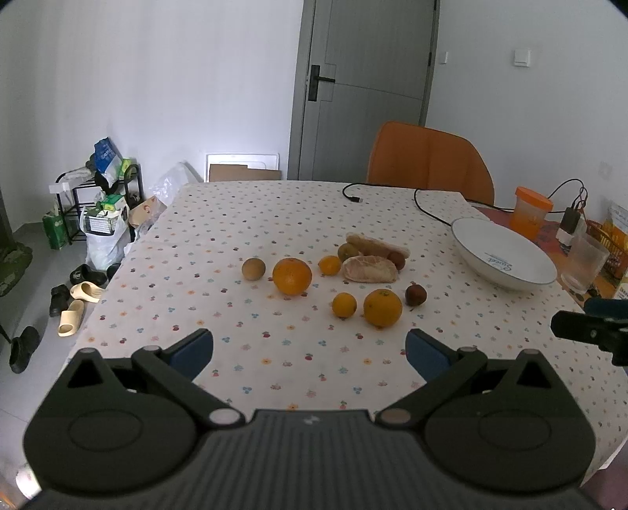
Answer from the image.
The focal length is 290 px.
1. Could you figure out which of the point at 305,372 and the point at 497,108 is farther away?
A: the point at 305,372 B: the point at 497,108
B
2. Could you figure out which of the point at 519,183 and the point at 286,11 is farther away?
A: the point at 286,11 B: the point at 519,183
A
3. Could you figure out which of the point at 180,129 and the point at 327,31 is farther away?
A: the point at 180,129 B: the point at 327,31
A
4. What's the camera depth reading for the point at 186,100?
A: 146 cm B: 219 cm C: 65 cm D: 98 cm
A
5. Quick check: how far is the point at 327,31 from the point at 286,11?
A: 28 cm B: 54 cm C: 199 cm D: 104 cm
A
